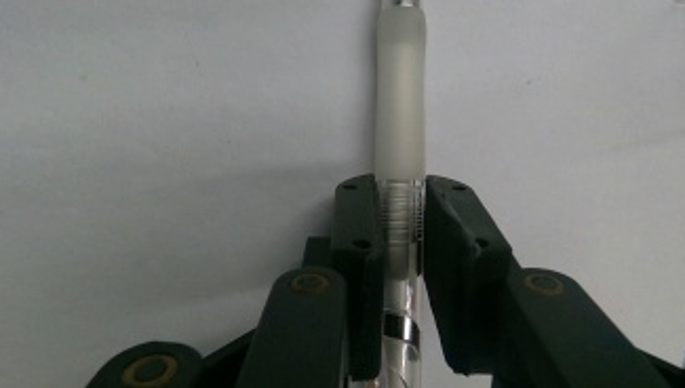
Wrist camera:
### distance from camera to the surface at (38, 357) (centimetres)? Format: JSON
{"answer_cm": 8.9}

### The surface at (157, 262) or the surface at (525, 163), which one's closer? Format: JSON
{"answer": "surface at (157, 262)"}

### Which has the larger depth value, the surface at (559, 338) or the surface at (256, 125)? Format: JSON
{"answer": "surface at (256, 125)"}

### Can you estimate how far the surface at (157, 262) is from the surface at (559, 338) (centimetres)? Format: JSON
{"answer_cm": 7.7}

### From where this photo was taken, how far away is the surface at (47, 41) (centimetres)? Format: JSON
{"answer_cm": 9.0}

